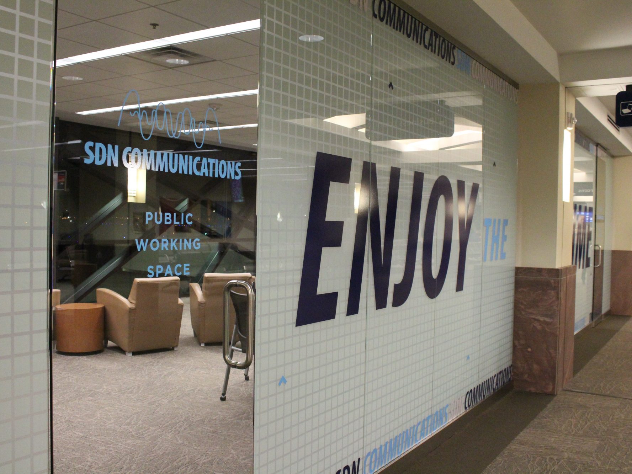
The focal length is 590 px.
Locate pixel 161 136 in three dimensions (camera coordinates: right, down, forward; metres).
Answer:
(-0.59, -0.38, 2.26)

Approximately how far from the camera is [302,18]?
2.76m

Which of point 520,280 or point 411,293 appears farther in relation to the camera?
point 520,280

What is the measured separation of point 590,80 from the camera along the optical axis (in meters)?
5.53

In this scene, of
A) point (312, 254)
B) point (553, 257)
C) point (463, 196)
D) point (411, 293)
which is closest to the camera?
point (312, 254)

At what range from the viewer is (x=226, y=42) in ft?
8.10

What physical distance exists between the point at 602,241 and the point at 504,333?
610cm

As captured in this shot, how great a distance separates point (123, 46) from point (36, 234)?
0.84 metres

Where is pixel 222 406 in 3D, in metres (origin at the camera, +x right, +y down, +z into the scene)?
(-0.46, 0.83, 2.89)

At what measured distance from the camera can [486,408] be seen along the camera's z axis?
513 cm

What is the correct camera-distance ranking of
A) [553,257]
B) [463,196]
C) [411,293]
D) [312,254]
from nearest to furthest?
[312,254] → [411,293] → [463,196] → [553,257]

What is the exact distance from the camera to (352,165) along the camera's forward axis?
3.20 meters

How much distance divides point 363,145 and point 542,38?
274 centimetres

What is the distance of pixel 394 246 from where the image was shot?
3656 millimetres

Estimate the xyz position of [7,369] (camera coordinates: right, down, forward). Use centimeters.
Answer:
(-86, 37, 165)

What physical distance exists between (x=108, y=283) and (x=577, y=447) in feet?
11.7

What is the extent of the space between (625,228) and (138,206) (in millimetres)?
10966

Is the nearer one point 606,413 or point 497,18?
point 497,18

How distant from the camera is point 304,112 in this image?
9.17 feet

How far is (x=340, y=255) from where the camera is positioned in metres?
3.11

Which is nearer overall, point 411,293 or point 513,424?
point 411,293

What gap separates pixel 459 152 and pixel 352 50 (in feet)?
5.41

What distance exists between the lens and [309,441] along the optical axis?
2.93 m
